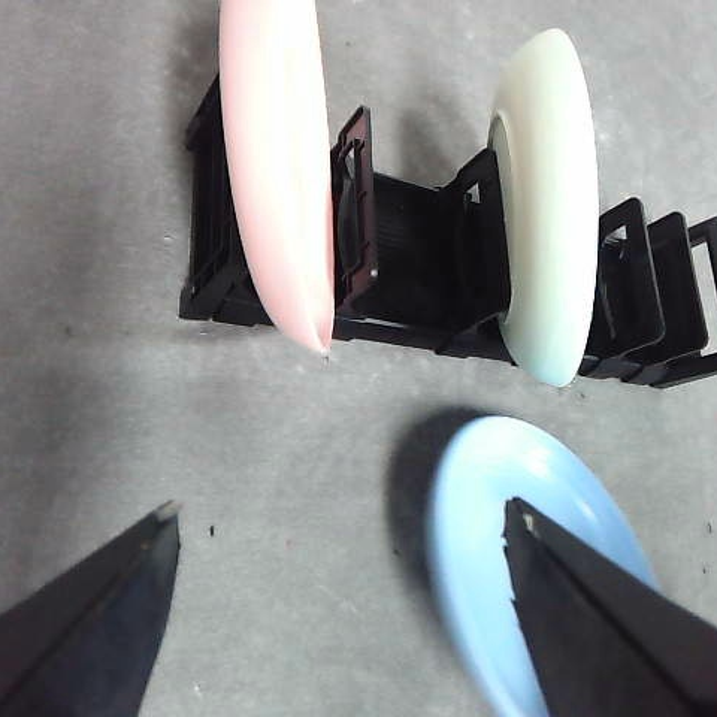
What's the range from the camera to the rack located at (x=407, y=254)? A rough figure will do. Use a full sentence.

The camera is separated from the rack located at (x=407, y=254) by 45 cm.

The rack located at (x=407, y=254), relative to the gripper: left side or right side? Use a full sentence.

To line up with the rack located at (x=407, y=254), the gripper must shift right.

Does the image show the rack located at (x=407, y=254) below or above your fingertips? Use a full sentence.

The rack located at (x=407, y=254) appears above the fingertips in the image.

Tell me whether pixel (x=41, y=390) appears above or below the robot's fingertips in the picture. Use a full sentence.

Pixel (x=41, y=390) appears above the robot's fingertips in the picture.

